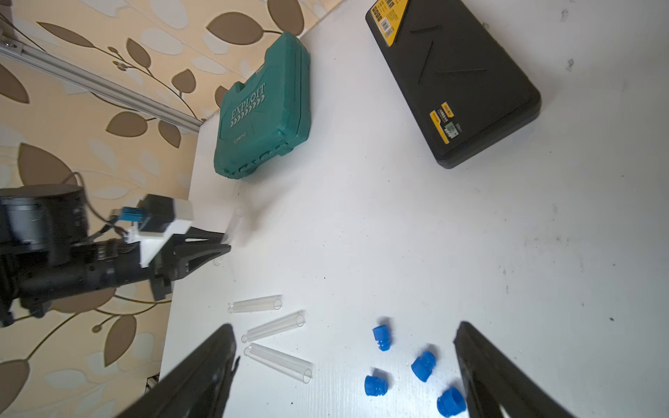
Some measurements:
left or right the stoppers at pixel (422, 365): right
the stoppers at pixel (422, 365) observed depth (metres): 0.213
